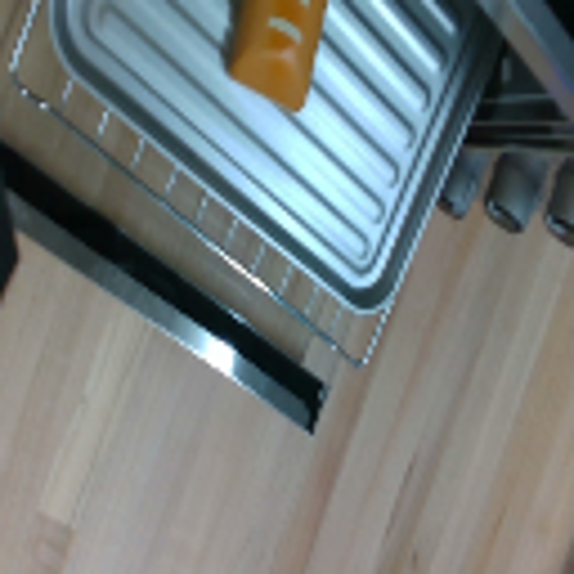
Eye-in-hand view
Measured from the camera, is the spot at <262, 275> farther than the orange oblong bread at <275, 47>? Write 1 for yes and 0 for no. 1
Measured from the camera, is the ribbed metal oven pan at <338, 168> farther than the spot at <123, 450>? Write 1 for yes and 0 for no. 0
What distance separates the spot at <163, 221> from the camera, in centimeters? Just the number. 43.7
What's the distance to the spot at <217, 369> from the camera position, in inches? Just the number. 18.3
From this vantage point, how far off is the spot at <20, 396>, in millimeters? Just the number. 418
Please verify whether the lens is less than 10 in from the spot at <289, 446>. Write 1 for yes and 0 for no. 0
